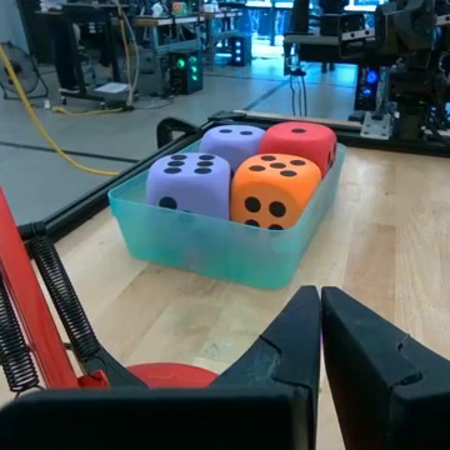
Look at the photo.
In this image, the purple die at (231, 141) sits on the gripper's left.
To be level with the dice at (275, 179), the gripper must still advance 269 mm.
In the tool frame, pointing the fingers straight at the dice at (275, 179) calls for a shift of 16 mm to the left and 29 mm down.
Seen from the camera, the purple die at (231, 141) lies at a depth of 469 mm.
